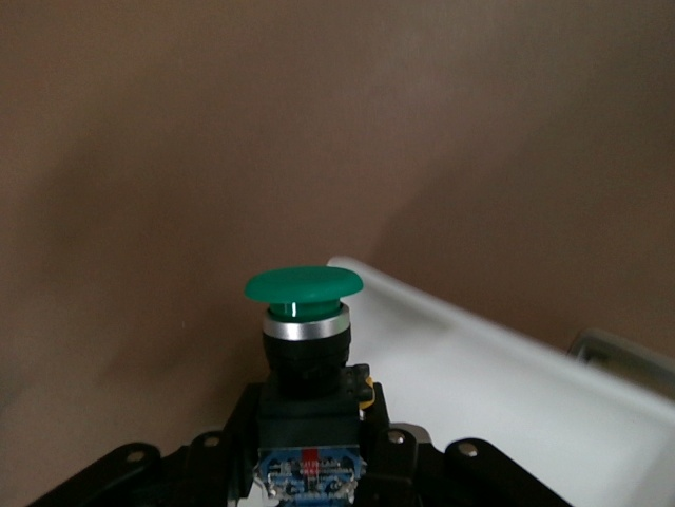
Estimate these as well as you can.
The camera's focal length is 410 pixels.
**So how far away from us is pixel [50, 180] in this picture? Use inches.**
11.4in.

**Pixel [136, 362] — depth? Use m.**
0.307m.

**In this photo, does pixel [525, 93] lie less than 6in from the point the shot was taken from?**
No.

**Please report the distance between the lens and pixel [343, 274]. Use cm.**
13.8cm.

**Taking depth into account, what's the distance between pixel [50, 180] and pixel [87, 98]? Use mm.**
64mm.

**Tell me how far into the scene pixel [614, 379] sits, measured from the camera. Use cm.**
27.8cm.

